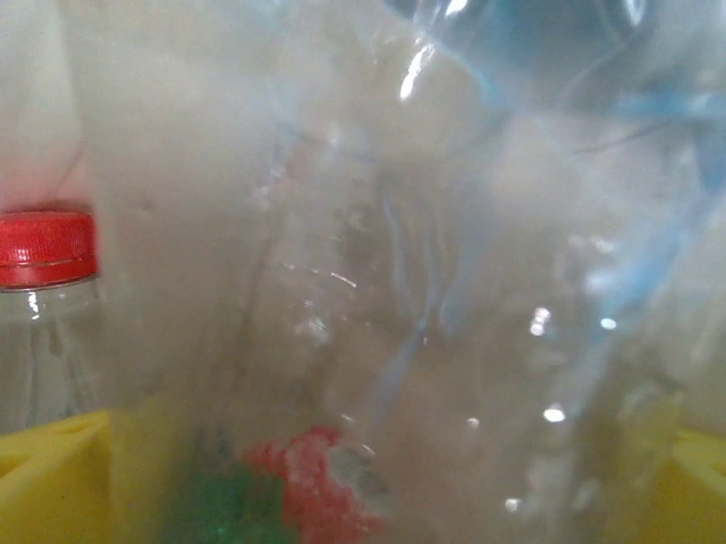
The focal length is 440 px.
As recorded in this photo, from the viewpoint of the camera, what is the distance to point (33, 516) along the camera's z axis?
0.206ft

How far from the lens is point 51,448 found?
7.2 centimetres

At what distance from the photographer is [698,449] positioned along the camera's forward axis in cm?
7.2

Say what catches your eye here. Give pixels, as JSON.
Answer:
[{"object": "red-capped bottle", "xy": [45, 272]}, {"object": "crumpled bag", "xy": [431, 282]}]

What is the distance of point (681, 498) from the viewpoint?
2.64 inches

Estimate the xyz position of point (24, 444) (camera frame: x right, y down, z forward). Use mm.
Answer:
(-58, 30, 74)

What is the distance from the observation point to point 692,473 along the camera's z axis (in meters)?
0.065

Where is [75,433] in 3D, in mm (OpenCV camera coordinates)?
(-51, 29, 78)

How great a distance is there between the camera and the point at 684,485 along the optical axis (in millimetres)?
66

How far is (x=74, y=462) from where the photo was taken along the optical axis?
0.235 ft

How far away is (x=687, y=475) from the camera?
6.6 cm
